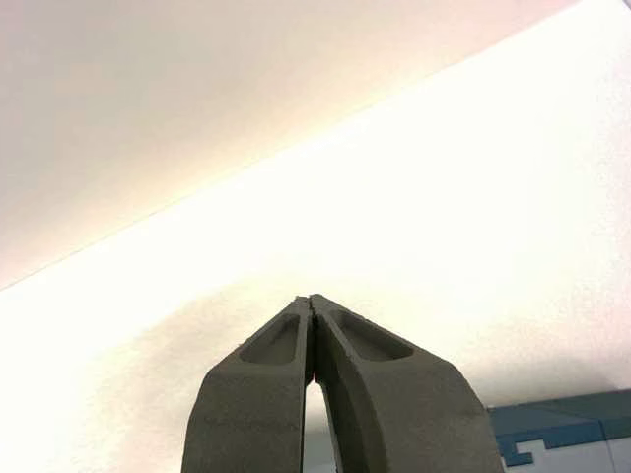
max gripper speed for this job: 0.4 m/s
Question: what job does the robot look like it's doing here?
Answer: it's hard to tell, since the gripper is just in front of a pale surface and isn't visibly holding anything.

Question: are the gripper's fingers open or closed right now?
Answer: they're closed, with the tips touching.

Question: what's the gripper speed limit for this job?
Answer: the gripper speed limit is 0.4 m/s.

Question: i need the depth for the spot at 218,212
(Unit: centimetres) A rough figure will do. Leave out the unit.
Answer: 34

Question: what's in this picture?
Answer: two dark gripper fingers point at a bright, washed-out pale surface, with a bit of a blue-grey and white object showing at the bottom right.

